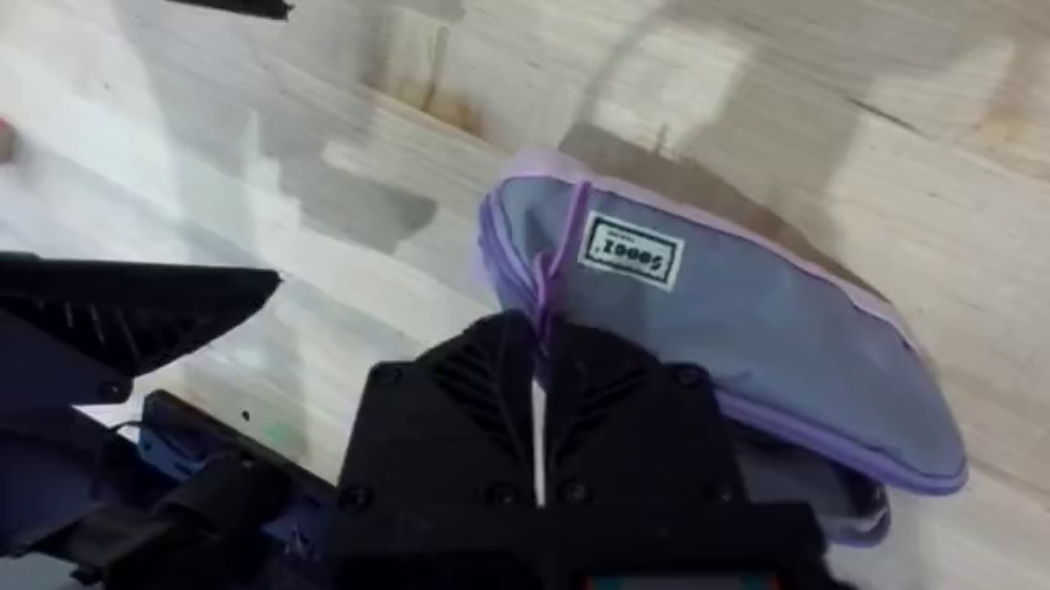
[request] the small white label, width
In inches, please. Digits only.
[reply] 0.7
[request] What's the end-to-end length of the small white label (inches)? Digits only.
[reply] 1.4
